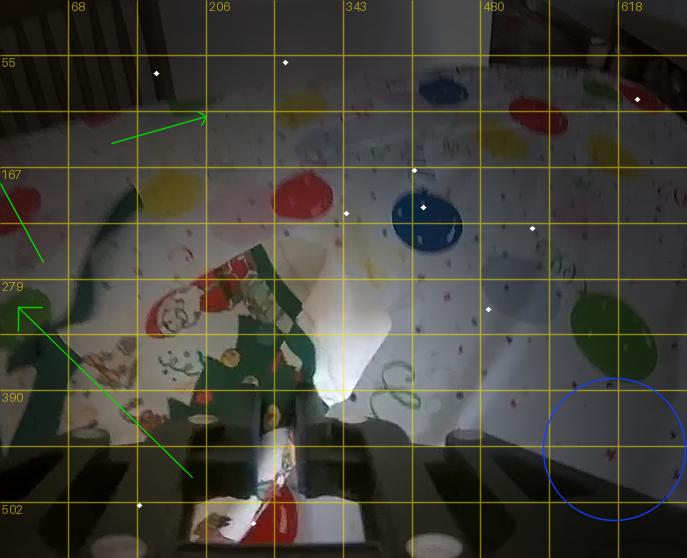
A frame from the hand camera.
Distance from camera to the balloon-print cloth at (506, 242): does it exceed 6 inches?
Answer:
Yes
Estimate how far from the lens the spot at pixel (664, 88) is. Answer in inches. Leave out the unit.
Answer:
70.8
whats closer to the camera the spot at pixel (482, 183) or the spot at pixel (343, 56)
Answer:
spot at pixel (482, 183)
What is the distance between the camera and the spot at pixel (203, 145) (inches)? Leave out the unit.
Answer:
13.2
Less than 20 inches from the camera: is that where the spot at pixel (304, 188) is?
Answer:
Yes
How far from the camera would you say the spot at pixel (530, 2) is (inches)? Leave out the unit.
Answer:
95.3
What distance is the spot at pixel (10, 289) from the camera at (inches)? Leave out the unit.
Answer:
9.9
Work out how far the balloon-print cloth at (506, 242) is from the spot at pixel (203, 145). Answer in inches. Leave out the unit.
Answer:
7.9
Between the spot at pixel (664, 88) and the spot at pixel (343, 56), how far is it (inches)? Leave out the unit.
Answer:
60.5
